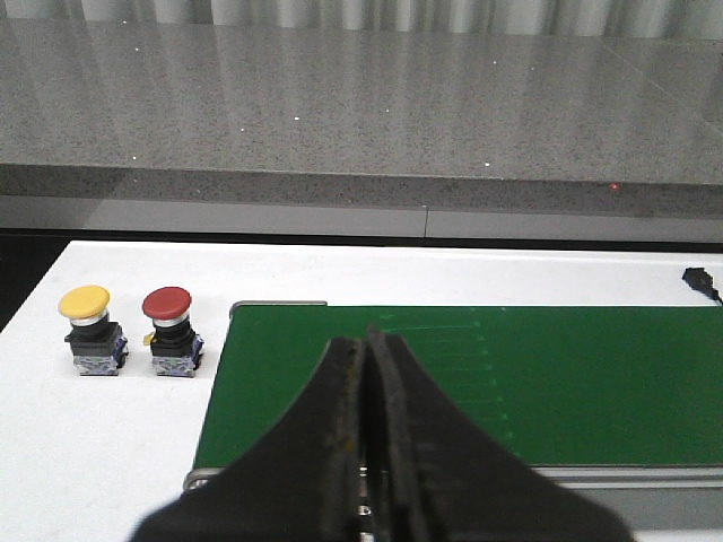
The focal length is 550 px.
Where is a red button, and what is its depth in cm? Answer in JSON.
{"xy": [170, 302], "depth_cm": 45.5}
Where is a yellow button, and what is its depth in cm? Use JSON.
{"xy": [84, 302], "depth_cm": 45.1}
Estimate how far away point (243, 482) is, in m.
0.064
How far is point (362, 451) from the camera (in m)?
0.103
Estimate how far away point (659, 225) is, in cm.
63.5
